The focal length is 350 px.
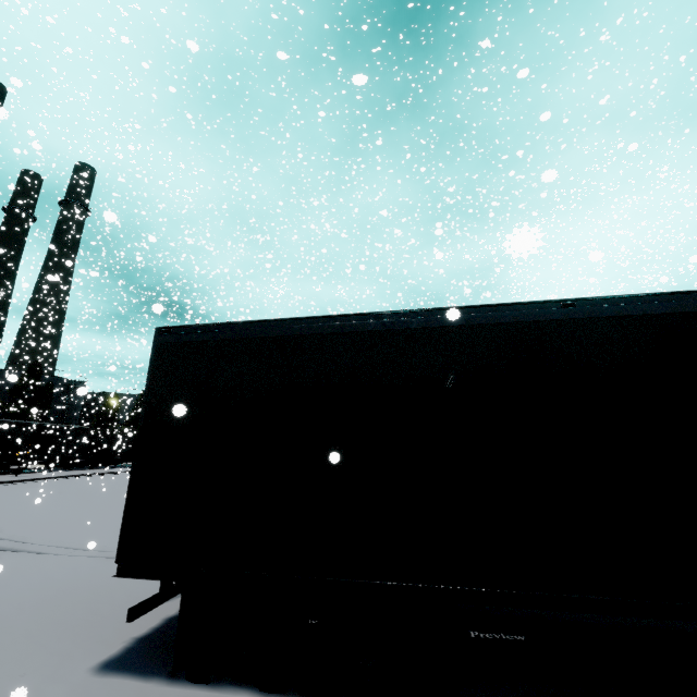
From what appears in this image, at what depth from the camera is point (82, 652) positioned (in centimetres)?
383

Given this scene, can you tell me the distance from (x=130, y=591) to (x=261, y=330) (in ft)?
16.0

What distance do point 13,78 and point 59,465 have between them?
47774 mm

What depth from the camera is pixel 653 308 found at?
3512 mm

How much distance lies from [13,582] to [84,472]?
126 feet

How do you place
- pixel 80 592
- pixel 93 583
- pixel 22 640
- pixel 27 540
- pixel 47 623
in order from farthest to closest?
pixel 27 540 > pixel 93 583 > pixel 80 592 > pixel 47 623 > pixel 22 640

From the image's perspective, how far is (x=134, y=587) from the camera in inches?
224

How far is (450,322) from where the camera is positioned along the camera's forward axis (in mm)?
3857

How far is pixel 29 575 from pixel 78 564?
0.76m

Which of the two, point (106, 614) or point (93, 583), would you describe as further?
point (93, 583)

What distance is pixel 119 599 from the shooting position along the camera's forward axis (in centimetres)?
524

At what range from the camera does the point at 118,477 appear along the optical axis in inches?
1302

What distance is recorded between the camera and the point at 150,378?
438cm

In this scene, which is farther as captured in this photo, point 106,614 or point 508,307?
point 106,614

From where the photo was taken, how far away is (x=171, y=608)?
494 centimetres

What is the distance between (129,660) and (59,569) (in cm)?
431

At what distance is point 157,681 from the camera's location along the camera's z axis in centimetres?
335

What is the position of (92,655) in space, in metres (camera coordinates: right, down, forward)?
(-2.79, 3.34, 3.80)

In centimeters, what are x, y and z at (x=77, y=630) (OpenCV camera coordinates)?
(-335, 349, 432)

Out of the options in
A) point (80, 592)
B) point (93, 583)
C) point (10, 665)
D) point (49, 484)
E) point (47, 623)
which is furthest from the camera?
point (49, 484)

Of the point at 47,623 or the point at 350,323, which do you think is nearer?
the point at 350,323

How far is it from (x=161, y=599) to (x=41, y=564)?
15.4 ft

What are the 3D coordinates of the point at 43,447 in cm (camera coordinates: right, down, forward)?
(-3465, 1118, 3953)
